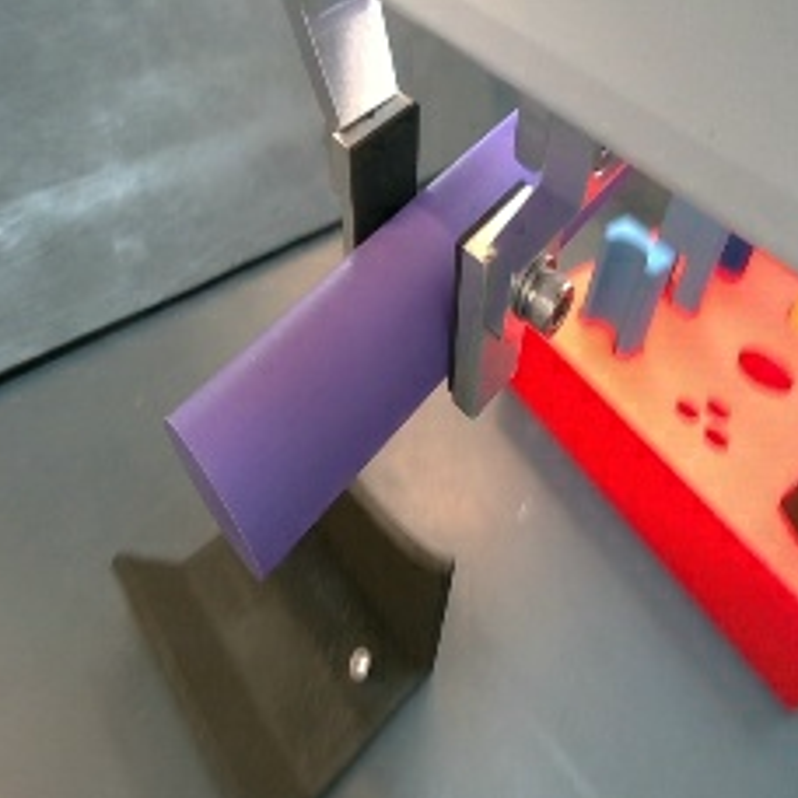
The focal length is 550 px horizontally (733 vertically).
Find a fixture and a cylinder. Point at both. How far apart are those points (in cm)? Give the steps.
Fixture: at (281, 670), depth ≈ 26.6 cm
Cylinder: at (330, 421), depth ≈ 12.5 cm
Difference in the image plane ≈ 9.9 cm
Depth difference = 26.6 - 12.5 = 14.1 cm
Straight-line distance = √(difference in the image plane² + depth difference²) = √(9.9² + 14.1²) = 17.2 cm
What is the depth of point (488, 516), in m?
0.336
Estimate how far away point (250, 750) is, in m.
0.231
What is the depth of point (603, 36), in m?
0.065
